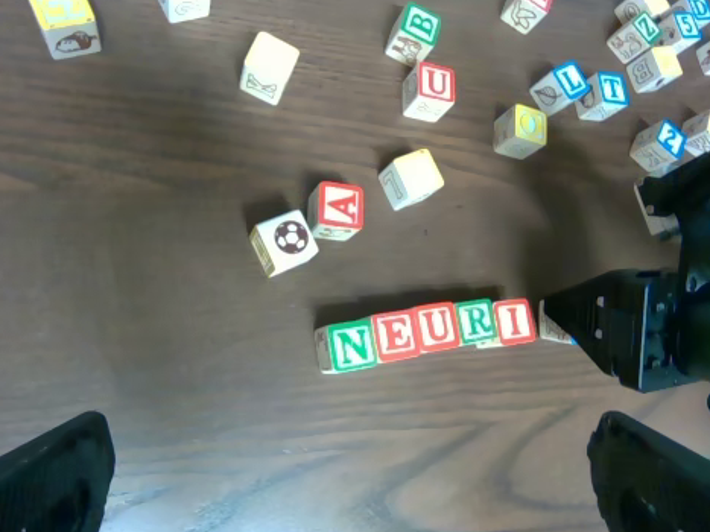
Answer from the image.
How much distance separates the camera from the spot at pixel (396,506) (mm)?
320 mm

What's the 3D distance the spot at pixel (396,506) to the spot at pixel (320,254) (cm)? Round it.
17 cm

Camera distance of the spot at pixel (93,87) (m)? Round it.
0.31 m

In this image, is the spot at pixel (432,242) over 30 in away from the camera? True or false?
False

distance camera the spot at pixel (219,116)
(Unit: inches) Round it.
13 in

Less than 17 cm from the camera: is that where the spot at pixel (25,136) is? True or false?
False

